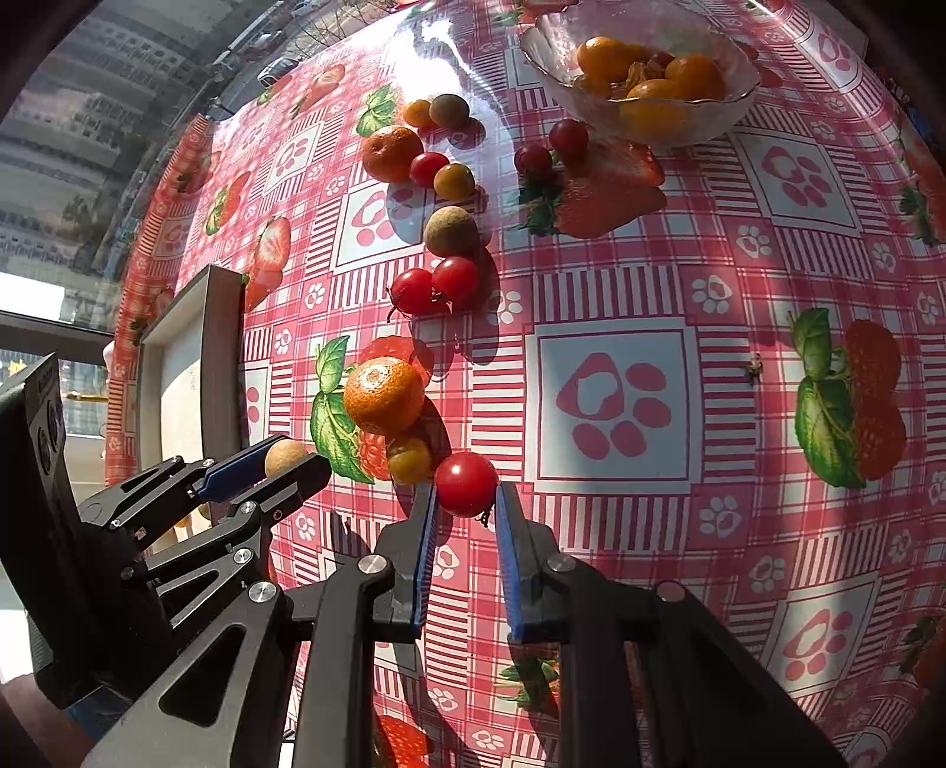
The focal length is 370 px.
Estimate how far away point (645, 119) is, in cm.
10.7
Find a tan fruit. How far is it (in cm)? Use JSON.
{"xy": [451, 233], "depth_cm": 15.7}
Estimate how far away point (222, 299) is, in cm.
23.9
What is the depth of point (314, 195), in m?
0.236
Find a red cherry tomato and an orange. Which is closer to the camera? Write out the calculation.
Red cherry tomato: pixel (465, 478), depth ≈ 12.1 cm
Orange: pixel (382, 398), depth ≈ 15.2 cm
Comparison: 12.1 < 15.2
Closer: red cherry tomato
